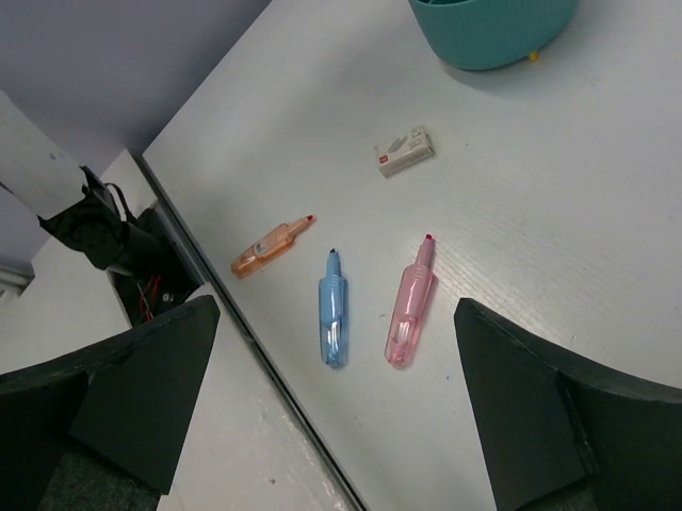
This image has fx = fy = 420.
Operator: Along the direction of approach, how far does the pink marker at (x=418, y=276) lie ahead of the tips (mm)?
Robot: 132
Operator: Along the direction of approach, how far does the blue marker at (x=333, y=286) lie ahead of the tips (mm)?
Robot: 147
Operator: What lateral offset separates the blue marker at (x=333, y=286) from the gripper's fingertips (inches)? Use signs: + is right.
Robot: -0.5
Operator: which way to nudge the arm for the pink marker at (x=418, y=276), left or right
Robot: right
